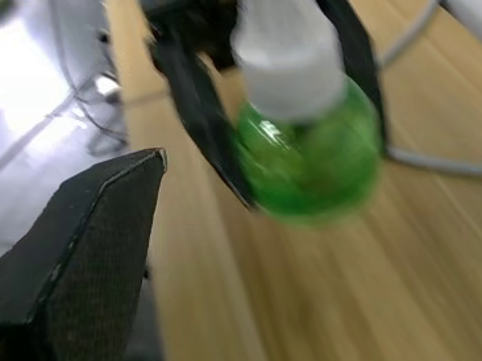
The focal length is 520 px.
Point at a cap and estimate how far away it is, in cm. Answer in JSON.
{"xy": [287, 49], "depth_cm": 13.0}
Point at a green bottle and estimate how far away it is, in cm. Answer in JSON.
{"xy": [307, 131], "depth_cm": 14.7}
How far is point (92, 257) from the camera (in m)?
0.070
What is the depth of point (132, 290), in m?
0.080
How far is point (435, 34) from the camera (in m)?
0.409
